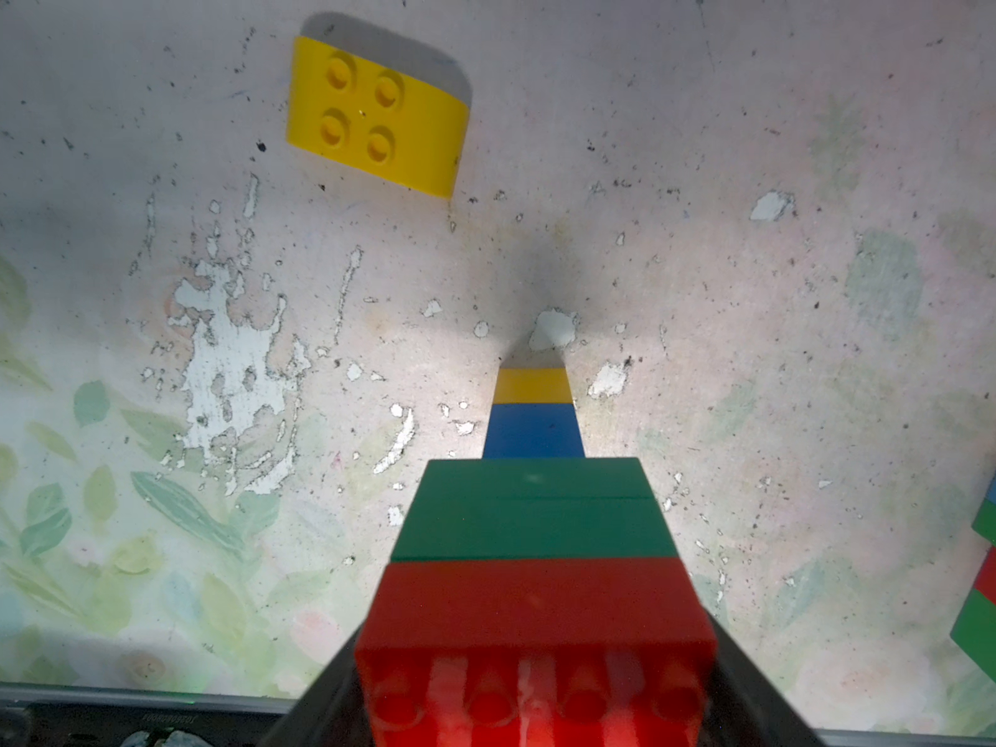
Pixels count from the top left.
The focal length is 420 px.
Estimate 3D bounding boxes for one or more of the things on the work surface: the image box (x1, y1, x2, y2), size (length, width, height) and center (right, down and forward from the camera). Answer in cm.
1. yellow toy block: [286, 37, 469, 198], [5.6, 3.0, 2.3], [-4.1, -8.1, 15.3] cm

